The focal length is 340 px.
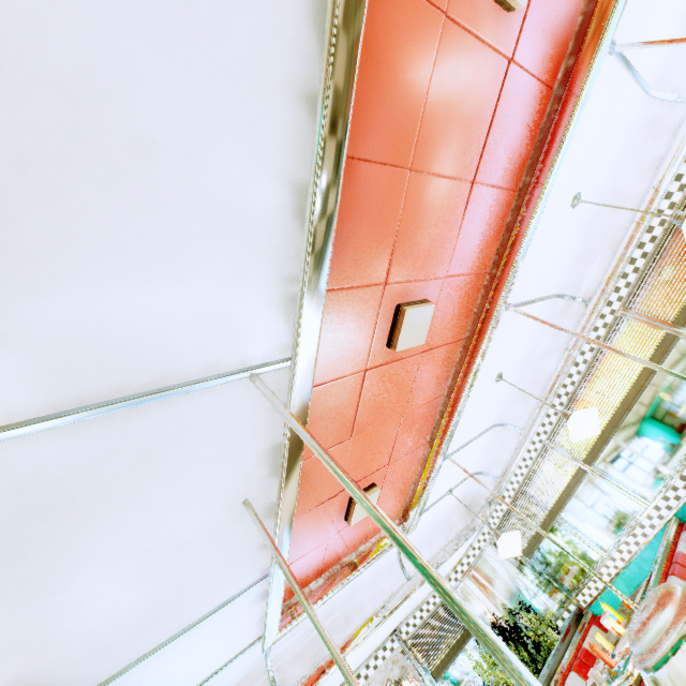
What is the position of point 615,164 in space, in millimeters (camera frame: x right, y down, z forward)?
(2740, -1793, 3445)

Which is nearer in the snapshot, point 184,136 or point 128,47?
point 128,47

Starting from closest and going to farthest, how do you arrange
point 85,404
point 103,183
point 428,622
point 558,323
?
1. point 103,183
2. point 85,404
3. point 558,323
4. point 428,622

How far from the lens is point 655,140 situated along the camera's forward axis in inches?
132

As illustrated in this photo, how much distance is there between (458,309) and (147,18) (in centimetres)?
265

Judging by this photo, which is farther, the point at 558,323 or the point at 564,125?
the point at 558,323

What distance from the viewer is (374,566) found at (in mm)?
4422

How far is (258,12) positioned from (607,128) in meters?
3.29

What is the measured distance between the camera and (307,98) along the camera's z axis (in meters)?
1.29

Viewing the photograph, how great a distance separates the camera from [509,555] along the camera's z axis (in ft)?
14.2

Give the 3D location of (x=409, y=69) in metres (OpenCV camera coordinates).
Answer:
(0.32, -1.30, 1.63)

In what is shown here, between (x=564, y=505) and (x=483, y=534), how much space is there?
166cm

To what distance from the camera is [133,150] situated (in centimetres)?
104

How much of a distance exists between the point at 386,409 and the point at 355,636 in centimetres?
301

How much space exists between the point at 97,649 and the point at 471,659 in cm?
470

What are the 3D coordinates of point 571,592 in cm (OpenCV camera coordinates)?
(331, 361, 496)

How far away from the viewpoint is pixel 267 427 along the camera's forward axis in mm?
1965

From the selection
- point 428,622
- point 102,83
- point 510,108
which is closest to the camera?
point 102,83

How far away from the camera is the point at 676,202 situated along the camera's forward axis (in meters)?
3.42

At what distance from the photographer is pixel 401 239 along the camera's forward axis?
213 cm

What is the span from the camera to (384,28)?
4.81 ft

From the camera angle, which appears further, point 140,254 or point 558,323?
point 558,323

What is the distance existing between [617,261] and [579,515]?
3.40 meters
